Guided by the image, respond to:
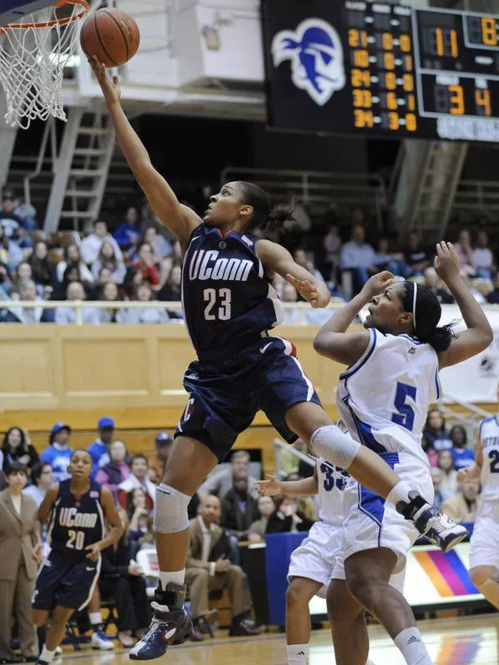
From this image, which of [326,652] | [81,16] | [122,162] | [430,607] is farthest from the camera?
[122,162]

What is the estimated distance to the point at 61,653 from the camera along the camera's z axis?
10.9 meters

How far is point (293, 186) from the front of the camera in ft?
73.9

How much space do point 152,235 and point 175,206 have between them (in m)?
11.6

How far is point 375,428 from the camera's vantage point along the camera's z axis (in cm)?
570

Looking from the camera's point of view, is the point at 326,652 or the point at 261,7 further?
the point at 261,7

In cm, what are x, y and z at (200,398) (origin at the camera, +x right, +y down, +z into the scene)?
(-24, 32, 571)

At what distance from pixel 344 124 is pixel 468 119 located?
6.74 ft

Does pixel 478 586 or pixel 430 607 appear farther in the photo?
pixel 430 607

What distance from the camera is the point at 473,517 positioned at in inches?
523

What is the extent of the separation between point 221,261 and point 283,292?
1150 centimetres

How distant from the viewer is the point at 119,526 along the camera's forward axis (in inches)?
395

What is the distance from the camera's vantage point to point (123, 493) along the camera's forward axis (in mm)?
12438

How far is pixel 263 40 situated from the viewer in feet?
53.3

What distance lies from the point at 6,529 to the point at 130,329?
15.9 ft

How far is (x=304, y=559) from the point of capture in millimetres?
7363

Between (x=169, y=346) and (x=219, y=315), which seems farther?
(x=169, y=346)

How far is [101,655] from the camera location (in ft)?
34.7

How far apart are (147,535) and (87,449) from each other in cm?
206

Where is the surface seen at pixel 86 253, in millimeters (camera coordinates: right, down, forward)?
(-2336, -1123, 16812)

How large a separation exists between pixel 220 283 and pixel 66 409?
9.44 meters

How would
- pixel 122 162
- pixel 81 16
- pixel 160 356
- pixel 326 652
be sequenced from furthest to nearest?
pixel 122 162 > pixel 160 356 > pixel 326 652 > pixel 81 16

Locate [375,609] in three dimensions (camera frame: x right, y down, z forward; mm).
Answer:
(568, 1250, 5301)
